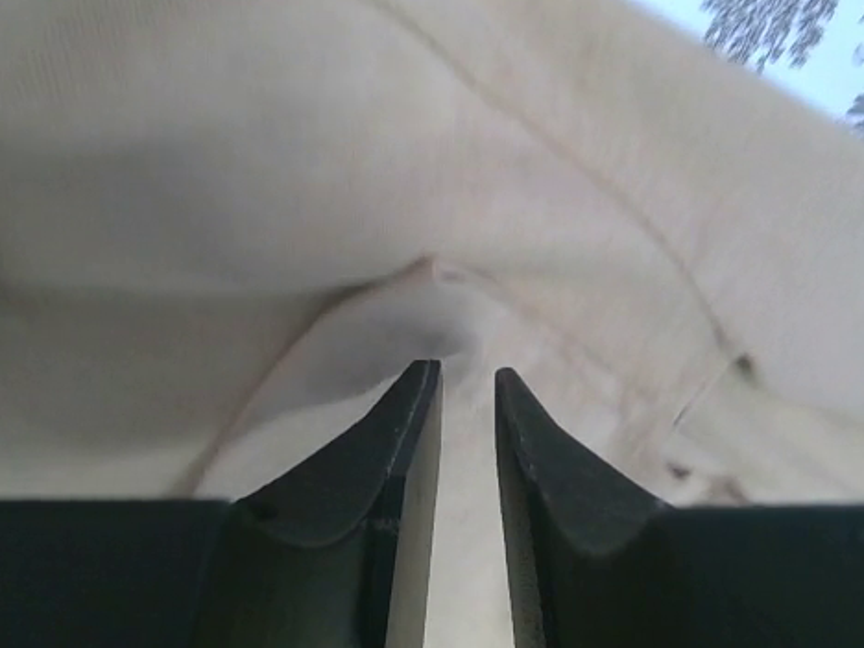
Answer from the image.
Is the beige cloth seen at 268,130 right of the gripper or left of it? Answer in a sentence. Relative to the end effector, the beige cloth seen at 268,130 falls on the left.
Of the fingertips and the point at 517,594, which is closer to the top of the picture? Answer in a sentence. The fingertips are closer to the top edge than the point at 517,594.
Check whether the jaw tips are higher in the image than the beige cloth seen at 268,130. No.
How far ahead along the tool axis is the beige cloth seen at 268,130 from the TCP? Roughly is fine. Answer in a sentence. Ignoring sideways offset, the beige cloth seen at 268,130 is ahead of the fingertips along the tool axis by 18 mm.
